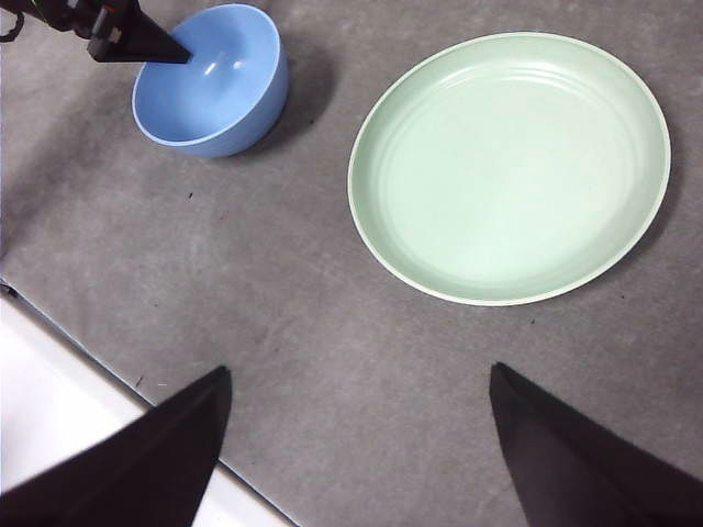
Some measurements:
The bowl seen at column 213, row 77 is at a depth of 45.6 cm.
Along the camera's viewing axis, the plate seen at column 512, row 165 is 34.0 cm out.
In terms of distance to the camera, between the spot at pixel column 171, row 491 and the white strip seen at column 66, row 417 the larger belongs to the white strip seen at column 66, row 417.
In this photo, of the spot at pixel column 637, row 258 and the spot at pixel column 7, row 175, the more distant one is the spot at pixel column 7, row 175.
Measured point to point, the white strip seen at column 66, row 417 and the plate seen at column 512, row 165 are 38.2 cm apart.
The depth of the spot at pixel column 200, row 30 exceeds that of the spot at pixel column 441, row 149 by 7.6 cm.
